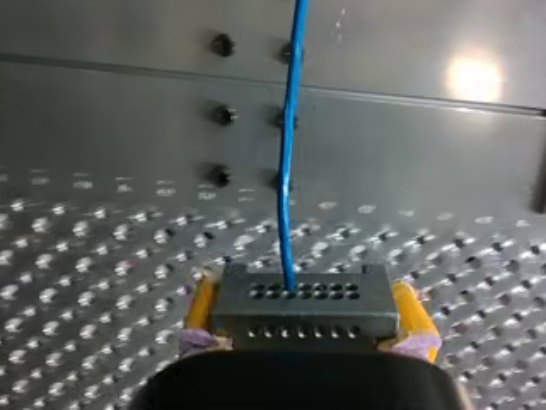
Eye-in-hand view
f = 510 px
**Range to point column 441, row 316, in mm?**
276 millimetres

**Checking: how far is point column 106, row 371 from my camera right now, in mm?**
292 millimetres

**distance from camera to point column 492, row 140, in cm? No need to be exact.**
24 centimetres

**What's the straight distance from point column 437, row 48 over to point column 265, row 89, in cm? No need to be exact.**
8 centimetres

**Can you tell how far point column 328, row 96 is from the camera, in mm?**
239 millimetres

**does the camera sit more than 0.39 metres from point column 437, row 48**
No

